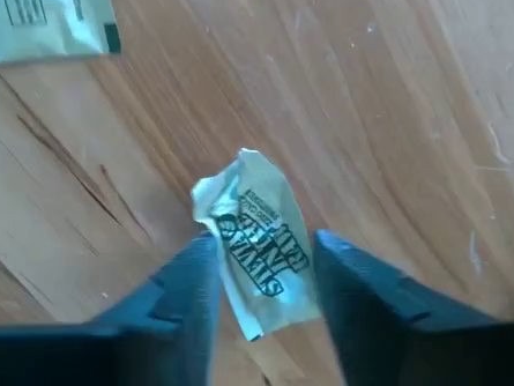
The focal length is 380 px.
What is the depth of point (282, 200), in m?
0.099
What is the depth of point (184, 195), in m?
0.107
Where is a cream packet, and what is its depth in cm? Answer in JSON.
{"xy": [245, 206], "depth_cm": 9.8}
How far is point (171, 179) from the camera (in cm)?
10.6
